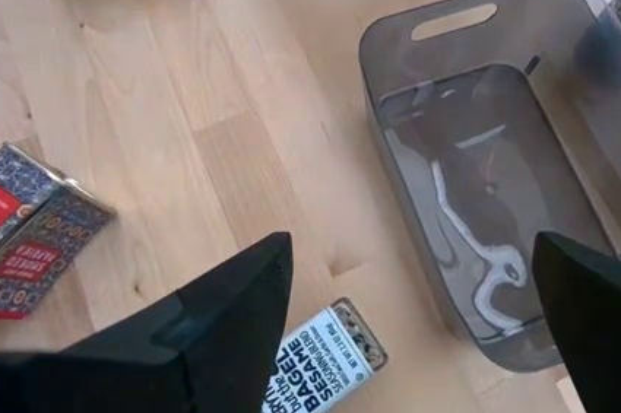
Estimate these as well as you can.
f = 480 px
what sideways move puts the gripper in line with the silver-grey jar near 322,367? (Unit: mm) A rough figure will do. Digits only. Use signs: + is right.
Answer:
-37
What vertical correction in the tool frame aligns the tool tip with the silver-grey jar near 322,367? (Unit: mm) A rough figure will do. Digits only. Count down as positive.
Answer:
120
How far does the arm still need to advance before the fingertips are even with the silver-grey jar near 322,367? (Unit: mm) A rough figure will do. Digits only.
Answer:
96
